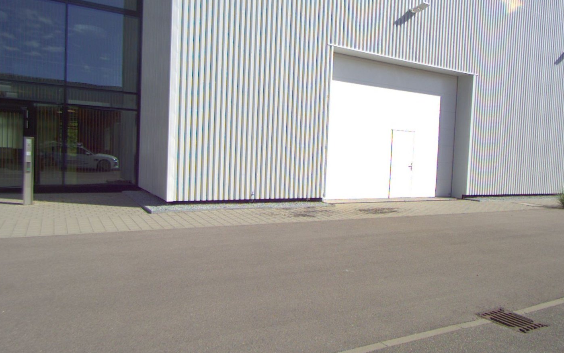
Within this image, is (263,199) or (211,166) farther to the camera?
(263,199)

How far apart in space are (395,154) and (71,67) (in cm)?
1072

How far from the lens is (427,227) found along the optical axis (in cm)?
866

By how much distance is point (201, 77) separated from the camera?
9.47 metres

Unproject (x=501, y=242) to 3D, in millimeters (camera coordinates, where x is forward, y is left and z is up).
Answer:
(7702, -4161, -1208)

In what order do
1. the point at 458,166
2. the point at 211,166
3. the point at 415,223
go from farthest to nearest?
the point at 458,166
the point at 211,166
the point at 415,223

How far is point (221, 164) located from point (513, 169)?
12.6 meters

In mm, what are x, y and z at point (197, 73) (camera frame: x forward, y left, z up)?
(9443, 2064, 2403)

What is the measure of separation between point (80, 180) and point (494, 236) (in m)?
11.1

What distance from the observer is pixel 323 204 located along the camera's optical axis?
10847 millimetres

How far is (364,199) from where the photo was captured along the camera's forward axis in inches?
491

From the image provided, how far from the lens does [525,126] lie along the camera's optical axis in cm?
1657

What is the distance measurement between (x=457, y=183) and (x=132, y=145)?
11.8 metres

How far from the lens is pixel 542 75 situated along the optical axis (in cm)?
1706

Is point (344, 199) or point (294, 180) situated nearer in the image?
point (294, 180)

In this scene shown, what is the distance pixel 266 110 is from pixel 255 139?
793 mm

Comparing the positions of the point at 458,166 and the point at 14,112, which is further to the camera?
the point at 458,166

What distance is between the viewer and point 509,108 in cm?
1598

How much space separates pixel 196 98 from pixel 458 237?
648cm

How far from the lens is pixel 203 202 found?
9.62 metres

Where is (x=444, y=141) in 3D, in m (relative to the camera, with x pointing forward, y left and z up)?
(15.16, -6.12, 1.25)

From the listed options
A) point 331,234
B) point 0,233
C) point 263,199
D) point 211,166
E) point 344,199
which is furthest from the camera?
point 344,199

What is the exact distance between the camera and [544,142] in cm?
1742
